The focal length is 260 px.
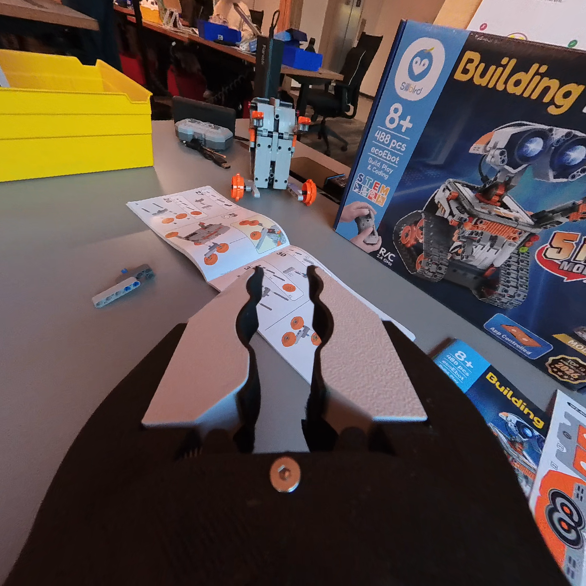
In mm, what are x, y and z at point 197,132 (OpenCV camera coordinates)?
(-184, -310, 501)

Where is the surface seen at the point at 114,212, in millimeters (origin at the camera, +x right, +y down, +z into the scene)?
(-224, -101, 325)

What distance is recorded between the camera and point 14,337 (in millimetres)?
195

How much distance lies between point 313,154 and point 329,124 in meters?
3.969

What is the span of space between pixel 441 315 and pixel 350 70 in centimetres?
317.8

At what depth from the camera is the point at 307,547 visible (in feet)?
0.137

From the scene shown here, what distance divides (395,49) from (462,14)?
135 millimetres

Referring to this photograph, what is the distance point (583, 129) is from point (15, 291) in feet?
1.516

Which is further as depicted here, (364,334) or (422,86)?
(422,86)

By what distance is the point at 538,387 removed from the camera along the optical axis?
0.847 feet

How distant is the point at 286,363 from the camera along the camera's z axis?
0.734 feet

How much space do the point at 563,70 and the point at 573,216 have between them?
0.341ft

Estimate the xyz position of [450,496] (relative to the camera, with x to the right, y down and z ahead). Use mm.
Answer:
(28, 36, 48)

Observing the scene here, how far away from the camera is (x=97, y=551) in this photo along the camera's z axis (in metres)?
0.041

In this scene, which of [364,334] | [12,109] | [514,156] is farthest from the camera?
[12,109]

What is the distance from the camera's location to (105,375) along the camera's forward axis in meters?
0.189

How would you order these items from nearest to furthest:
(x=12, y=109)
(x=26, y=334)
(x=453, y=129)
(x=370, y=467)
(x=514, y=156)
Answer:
(x=370, y=467), (x=26, y=334), (x=514, y=156), (x=453, y=129), (x=12, y=109)

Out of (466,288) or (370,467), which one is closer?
(370,467)

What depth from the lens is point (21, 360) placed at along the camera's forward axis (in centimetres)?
18.5

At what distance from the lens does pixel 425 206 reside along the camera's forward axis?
28.6 cm

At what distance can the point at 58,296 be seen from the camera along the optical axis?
0.744ft

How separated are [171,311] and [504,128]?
0.324 m
